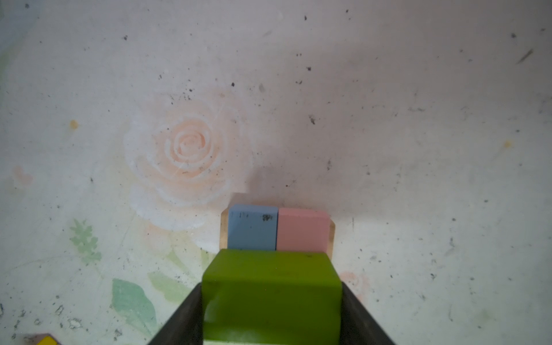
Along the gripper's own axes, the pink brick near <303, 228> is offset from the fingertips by 20 mm to the right, 16 mm up and 25 mm forward.
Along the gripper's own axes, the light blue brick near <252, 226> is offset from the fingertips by 9 mm to the left, 16 mm up and 27 mm forward.
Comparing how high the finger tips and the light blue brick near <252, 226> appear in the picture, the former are lower.
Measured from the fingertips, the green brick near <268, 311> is 12 mm away.
